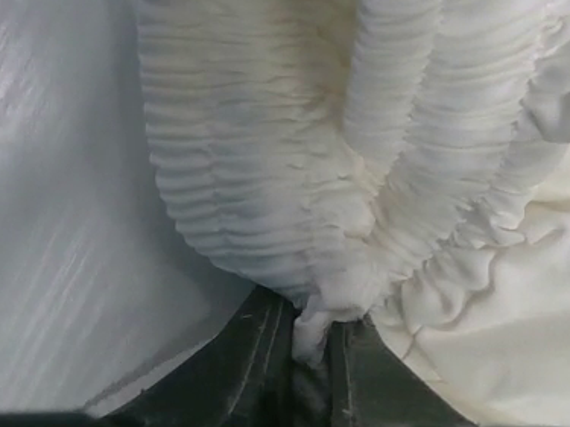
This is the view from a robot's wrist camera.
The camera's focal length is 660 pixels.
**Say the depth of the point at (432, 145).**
The point at (432, 145) is at a depth of 10.6 cm.

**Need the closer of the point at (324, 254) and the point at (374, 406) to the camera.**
Measured from the camera, the closer of the point at (324, 254) and the point at (374, 406) is the point at (374, 406).

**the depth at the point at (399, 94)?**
Along the camera's viewing axis, the point at (399, 94) is 10.4 cm out.

